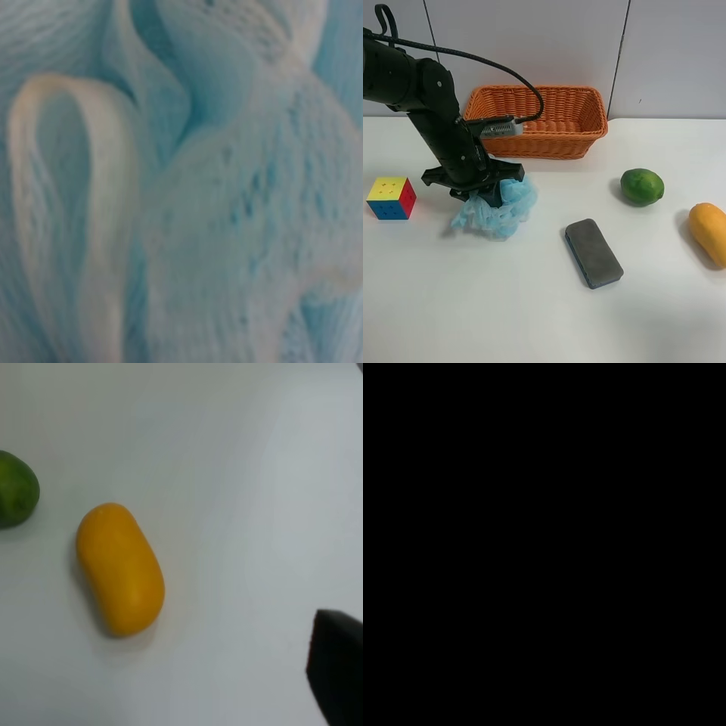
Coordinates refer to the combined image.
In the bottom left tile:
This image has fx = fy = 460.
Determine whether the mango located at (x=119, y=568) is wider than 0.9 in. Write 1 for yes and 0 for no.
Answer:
1
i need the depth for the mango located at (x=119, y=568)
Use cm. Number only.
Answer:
28.8
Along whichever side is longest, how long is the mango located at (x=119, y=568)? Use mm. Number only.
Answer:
87
